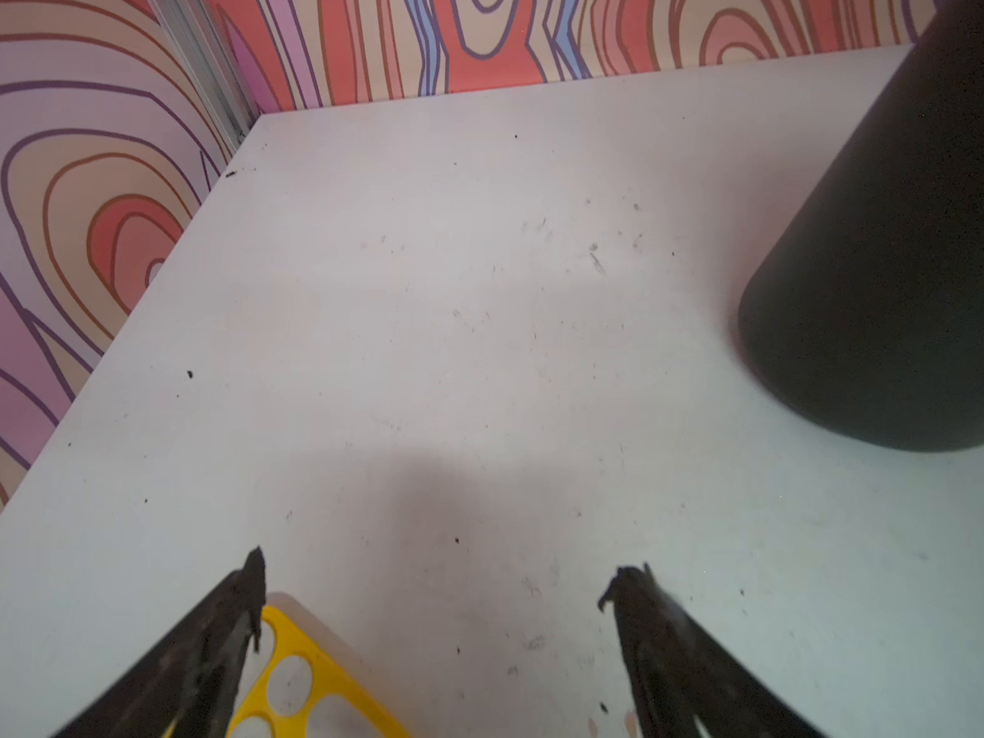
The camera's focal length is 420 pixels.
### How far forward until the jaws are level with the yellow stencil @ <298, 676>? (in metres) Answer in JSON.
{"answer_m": 0.022}

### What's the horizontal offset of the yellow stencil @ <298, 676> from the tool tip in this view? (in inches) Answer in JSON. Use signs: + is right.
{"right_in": -1.9}

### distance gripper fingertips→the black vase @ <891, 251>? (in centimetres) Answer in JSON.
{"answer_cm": 15.9}

